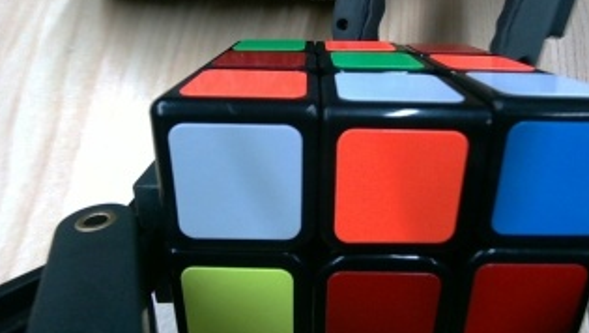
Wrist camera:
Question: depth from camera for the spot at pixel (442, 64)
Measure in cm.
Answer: 7.2 centimetres

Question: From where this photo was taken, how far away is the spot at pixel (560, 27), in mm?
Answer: 93 millimetres

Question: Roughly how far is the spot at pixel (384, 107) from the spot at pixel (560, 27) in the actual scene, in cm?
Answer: 7.1 centimetres

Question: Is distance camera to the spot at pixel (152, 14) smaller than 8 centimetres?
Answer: no

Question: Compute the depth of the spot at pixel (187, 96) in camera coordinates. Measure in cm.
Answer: 5.7 centimetres

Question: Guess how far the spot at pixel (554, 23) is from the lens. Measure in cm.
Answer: 9.2 centimetres

